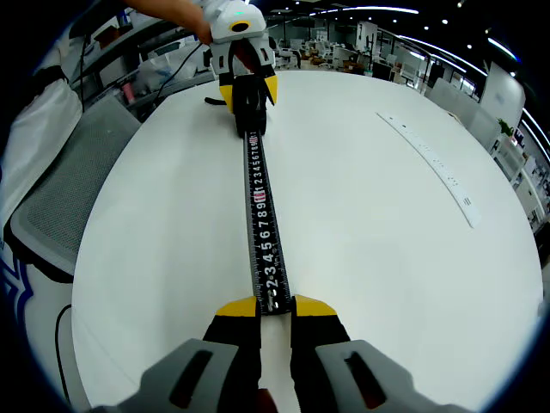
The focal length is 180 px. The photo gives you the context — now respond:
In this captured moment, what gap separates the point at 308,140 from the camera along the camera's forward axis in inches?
9.45

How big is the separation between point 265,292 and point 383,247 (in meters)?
0.112

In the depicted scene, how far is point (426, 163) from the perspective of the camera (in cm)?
22.0

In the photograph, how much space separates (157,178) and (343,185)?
242mm

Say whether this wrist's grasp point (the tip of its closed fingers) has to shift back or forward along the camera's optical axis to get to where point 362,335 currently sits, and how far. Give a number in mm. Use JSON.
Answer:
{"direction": "back", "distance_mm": 21}

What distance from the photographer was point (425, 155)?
0.232 metres

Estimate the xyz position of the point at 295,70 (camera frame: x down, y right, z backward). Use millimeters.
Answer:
(-3338, 395, -3315)

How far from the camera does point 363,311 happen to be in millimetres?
116

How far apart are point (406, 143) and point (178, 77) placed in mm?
1250

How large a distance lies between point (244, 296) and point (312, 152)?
0.184 m

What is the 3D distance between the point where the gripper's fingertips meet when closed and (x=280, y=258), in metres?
0.028

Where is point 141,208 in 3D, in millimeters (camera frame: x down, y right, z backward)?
(-4, -172, -182)

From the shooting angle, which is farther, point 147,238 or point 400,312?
point 147,238

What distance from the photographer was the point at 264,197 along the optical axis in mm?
165

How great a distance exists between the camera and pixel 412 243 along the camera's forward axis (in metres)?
0.145

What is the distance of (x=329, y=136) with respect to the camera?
0.812 feet

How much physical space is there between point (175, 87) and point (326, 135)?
113.3cm

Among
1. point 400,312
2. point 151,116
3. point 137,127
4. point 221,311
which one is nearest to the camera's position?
point 221,311

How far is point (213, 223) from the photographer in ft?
0.547

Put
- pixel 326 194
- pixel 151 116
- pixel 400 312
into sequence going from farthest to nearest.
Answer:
pixel 151 116 > pixel 326 194 > pixel 400 312

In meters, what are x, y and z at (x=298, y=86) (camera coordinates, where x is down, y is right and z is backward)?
(-0.340, 0.055, -0.406)

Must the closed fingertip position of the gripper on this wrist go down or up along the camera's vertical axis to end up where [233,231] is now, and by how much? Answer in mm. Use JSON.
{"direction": "up", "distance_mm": 44}

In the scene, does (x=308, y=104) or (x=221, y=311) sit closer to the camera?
(x=221, y=311)

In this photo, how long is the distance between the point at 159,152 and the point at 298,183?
242mm

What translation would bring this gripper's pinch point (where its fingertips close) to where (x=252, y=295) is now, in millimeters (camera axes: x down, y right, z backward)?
(2, -24, -3)

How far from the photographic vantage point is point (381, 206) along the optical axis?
0.563ft

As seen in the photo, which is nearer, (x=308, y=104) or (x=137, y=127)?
(x=308, y=104)
